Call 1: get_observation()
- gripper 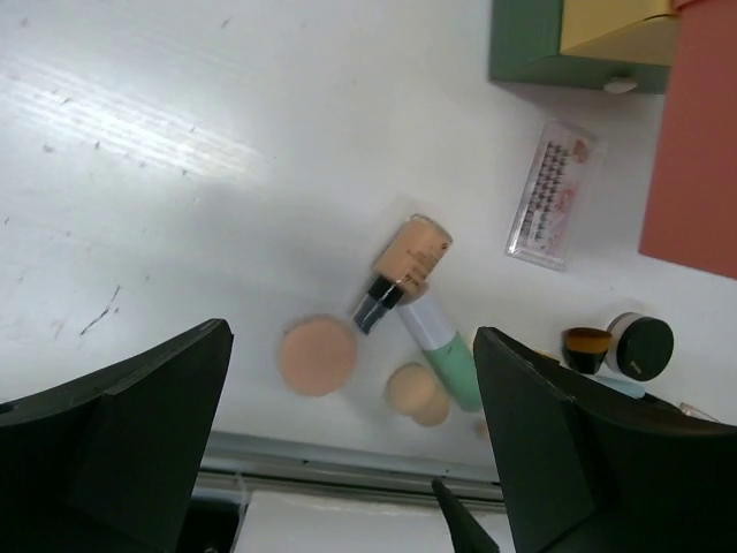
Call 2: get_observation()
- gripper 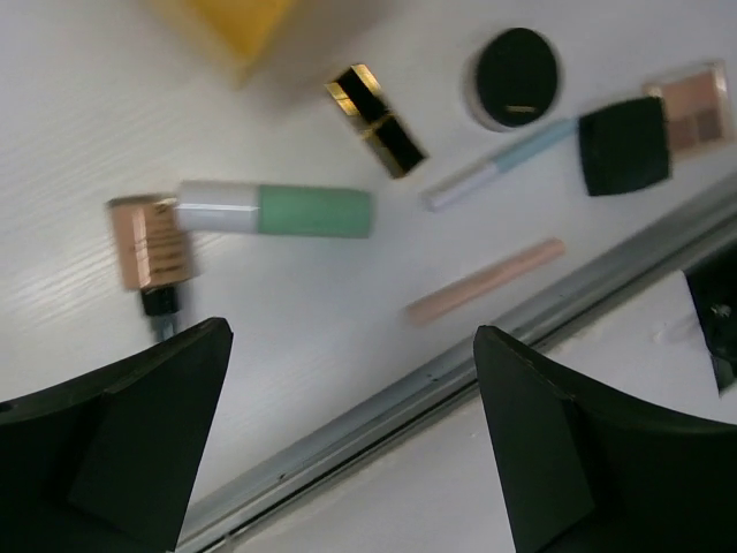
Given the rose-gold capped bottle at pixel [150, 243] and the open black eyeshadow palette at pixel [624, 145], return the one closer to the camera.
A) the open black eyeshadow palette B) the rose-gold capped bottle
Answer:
B
